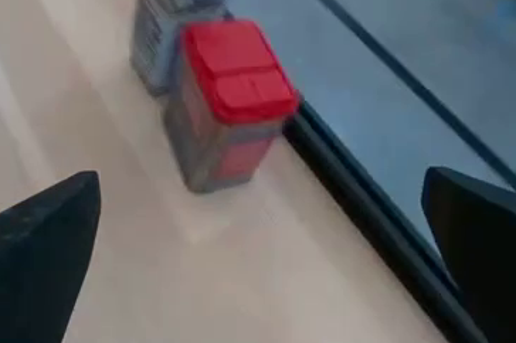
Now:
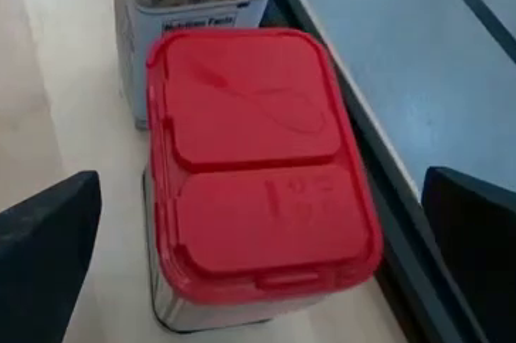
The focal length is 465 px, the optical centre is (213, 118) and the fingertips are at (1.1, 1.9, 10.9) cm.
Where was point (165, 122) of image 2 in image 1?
[199, 62]
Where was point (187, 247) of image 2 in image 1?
[224, 99]
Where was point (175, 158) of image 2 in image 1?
[207, 75]
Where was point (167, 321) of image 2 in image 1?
[193, 185]
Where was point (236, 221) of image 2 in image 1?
[239, 92]
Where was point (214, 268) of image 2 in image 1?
[234, 108]
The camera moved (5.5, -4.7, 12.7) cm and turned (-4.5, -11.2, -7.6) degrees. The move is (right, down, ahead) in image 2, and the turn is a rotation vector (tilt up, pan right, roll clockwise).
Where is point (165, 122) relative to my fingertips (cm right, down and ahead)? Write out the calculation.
Same point in image 1: (199, 62)
Lens distortion: small
With the camera's turn undone = (199, 62) rotated by (4.5, 11.2, 7.6) degrees = (301, 28)
Shift in x = 301 − 165 = 136 px
Pixels from centre = 301 − 213 = 88 px
Depth = (focal length × move right − pixels from centre × move ahead) ÷ shift = (465 × 5.5 − 88 × 12.7) ÷ 136 = (2557.5 − 1117.6) ÷ 136 = 1439.9 ÷ 136 = 10.6 cm
Right of the camera = (x − centre x) × depth ÷ focal length = (165 − 213) × 10.6 ÷ 465 = -1.1 cm
Down from the camera = (y − centre y) × depth ÷ focal length = (122 − 118) × 10.6 ÷ 465 = 0.1 cm
From the fingertips = (right, down, depth) − fingertips = (-1.1, 0.1, 10.6) − (1.1, 1.9, 10.9) = (-2.2, -1.8, -0.3) cm
Is that point where the fingertips would close? maybe
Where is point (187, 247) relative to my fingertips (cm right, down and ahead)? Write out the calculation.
Same point in image 1: (224, 99)
Lens distortion: small
With the camera's turn undone = (224, 99) rotated by (4.5, 11.2, 7.6) degrees = (322, 69)
Shift in y = 69 − 247 = -178 px
Pixels from centre = 69 − 118 = -49 px
Depth = (focal length × move down − pixels from centre × move ahead) ÷ shift = (465 × (-4.7) − (-49) × 12.7) ÷ (-178) = (-2185.5 − (-622.3)) ÷ (-178) = -1563.2 ÷ (-178) = 8.8 cm
Right of the camera = (x − centre x) × depth ÷ focal length = (187 − 213) × 8.8 ÷ 465 = -0.5 cm
Down from the camera = (y − centre y) × depth ÷ focal length = (247 − 118) × 8.8 ÷ 465 = 2.4 cm
From the fingertips = (right, down, depth) − fingertips = (-0.5, 2.4, 8.8) − (1.1, 1.9, 10.9) = (-1.6, 0.5, -2.1) cm
Is that point where the fingertips would close? yes
